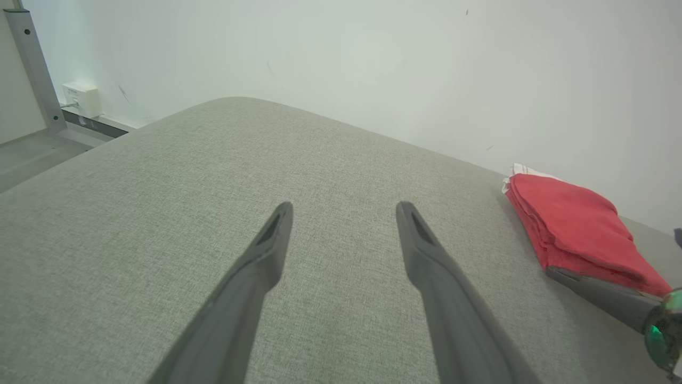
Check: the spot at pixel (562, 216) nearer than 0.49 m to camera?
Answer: Yep
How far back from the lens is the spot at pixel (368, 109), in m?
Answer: Looks like 0.632 m.
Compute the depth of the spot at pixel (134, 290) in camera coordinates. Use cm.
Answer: The depth is 17.4 cm.
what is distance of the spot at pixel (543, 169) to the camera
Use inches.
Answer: Around 24.5 in.
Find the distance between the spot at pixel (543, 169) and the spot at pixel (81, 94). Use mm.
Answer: Estimated: 1303 mm.
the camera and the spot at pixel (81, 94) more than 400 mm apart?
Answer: Yep
